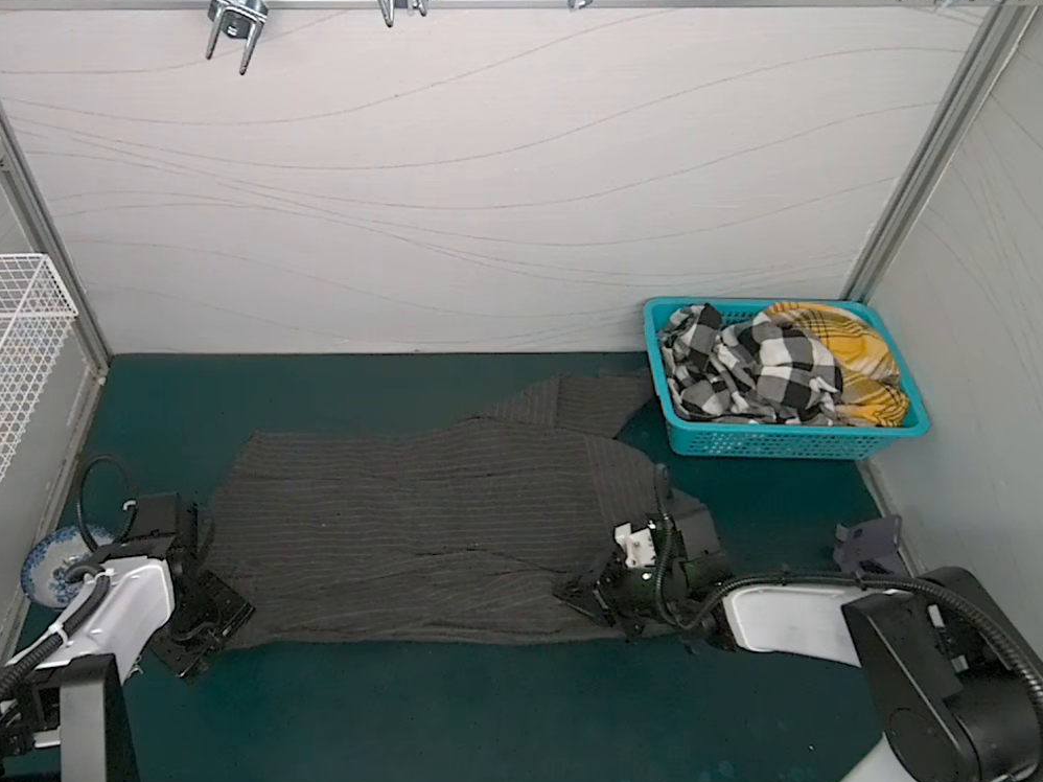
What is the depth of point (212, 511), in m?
1.037
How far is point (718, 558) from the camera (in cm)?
77.2
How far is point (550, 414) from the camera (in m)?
1.154
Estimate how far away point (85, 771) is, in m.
0.440
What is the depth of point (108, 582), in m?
0.580
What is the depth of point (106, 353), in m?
1.256
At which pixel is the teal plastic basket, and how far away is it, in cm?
(697, 436), 105.7 cm
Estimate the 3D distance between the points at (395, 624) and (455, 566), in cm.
10.5
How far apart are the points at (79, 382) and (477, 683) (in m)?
0.801
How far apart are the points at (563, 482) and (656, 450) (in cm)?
15.2
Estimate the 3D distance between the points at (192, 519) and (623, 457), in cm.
60.3
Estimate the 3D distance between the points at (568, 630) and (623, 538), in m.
0.130
